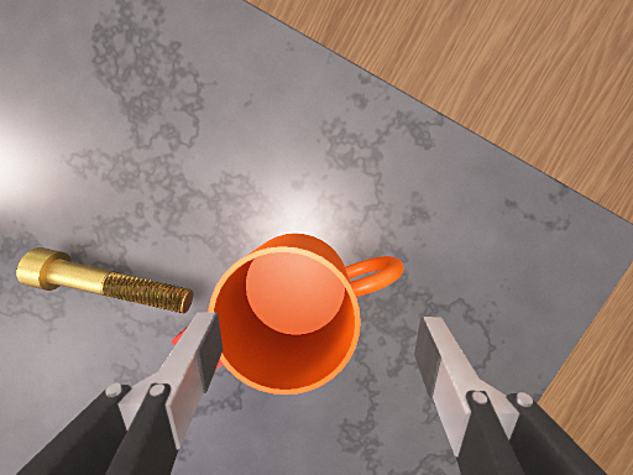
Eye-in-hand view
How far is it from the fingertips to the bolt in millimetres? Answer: 186 millimeters
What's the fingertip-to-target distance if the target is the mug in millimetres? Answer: 109 millimeters
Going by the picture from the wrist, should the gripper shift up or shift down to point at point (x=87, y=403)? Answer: down
